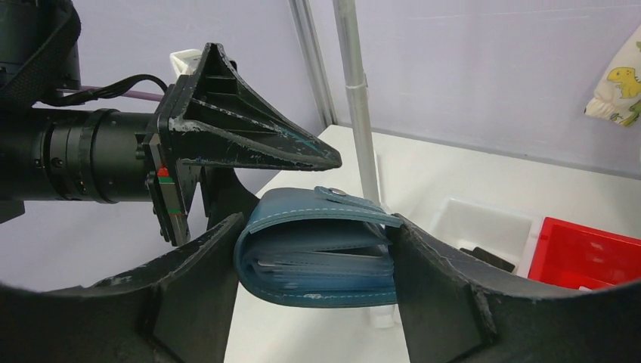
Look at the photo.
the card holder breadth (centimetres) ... 6.1
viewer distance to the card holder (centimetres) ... 12.7
